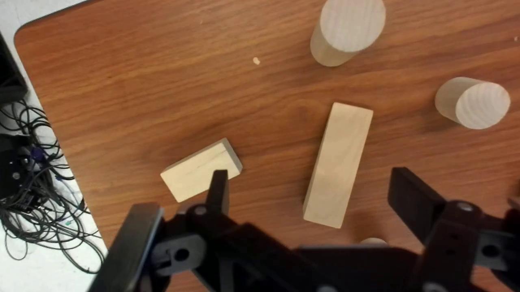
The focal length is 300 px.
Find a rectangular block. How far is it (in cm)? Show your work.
Position in the image: (326, 203)
Edges: (320, 223), (353, 106)
Size in pixels = √((353 - 320)² + (223 - 106)²) = 122 px
Actual size ≈ 9.8 cm
Depth = focal length · actual size / size in pixels = 300 · 9.8 / 122 = 24.1 cm
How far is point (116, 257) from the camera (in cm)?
8.9
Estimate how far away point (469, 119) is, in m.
0.184
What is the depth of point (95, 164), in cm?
27.0
